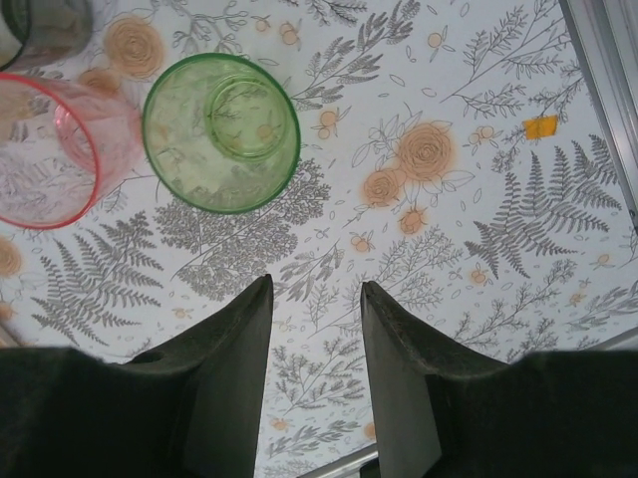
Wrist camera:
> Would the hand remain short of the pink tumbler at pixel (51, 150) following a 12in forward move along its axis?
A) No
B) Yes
A) No
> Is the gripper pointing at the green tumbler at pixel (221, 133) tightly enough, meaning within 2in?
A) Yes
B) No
B) No
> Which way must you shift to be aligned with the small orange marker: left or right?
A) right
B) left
A) right
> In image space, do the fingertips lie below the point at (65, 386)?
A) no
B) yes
A) no
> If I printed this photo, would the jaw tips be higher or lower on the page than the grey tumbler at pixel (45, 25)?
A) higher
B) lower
B) lower
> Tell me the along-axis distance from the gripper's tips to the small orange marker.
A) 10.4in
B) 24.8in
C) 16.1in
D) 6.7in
D) 6.7in
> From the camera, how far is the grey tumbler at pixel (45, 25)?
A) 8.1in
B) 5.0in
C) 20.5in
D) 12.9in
A) 8.1in
